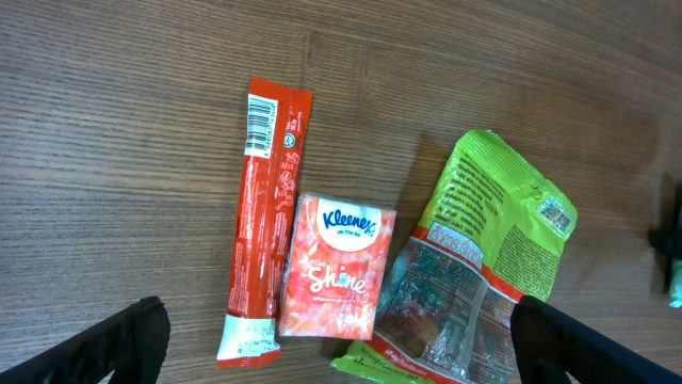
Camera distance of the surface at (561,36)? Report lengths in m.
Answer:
The camera is 0.268m from the surface at (561,36).
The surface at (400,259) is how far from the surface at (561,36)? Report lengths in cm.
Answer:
Looks like 21.8cm.
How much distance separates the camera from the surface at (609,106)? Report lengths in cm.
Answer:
I'd estimate 29.4cm.
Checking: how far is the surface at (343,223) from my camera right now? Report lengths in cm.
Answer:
Close to 18.0cm.
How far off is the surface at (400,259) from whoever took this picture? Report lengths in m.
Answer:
0.216m or so.
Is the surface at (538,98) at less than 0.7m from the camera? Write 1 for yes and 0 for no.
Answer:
1
